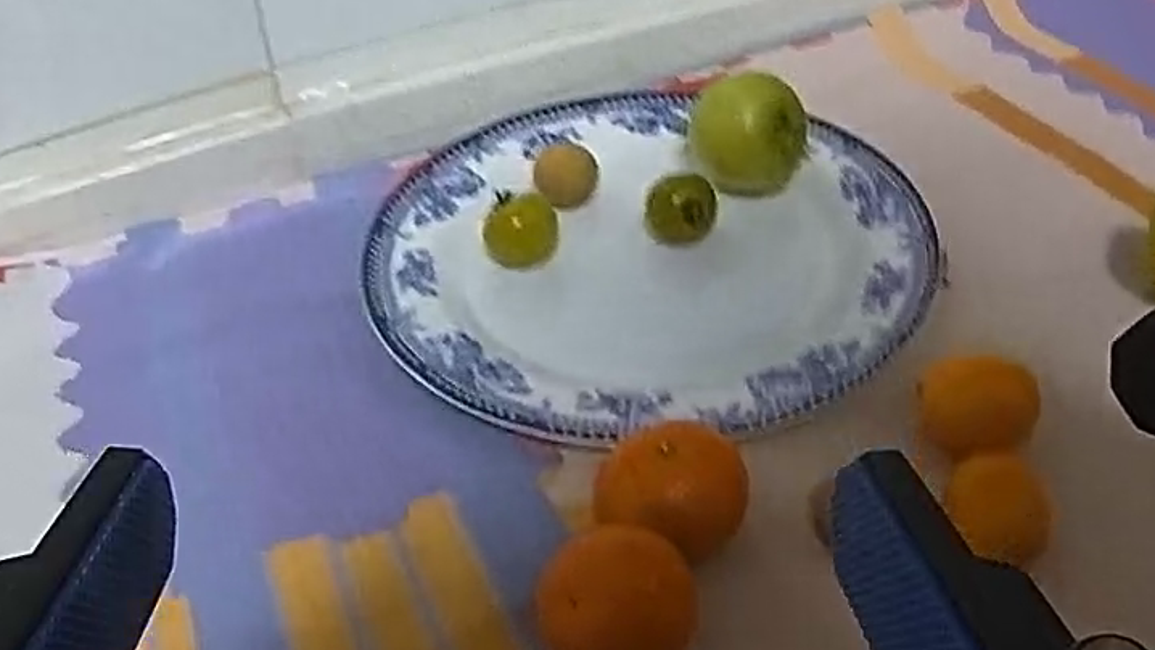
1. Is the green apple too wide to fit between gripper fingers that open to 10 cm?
No.
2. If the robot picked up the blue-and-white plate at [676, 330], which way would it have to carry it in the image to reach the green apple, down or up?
Up.
